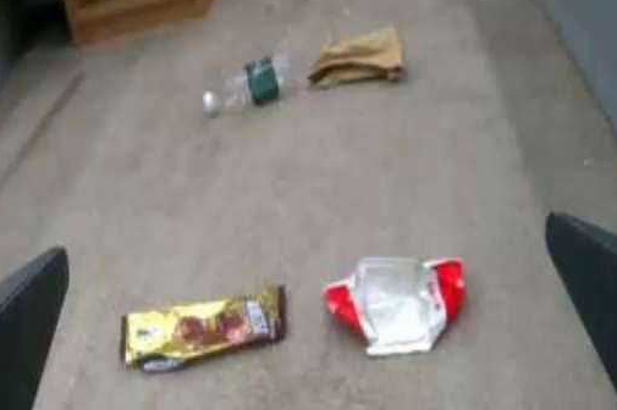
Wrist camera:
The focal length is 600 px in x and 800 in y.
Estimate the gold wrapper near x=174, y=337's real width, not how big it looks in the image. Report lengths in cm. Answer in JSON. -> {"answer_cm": 6.5}
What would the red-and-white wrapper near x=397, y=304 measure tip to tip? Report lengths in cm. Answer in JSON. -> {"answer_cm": 14.9}
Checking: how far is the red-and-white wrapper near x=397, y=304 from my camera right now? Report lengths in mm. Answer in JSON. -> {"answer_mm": 667}
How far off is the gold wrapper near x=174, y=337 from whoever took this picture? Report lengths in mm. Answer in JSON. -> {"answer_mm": 737}
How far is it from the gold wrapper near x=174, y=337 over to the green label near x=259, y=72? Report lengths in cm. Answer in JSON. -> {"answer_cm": 53.1}
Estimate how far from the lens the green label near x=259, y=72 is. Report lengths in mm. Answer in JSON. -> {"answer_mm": 1162}
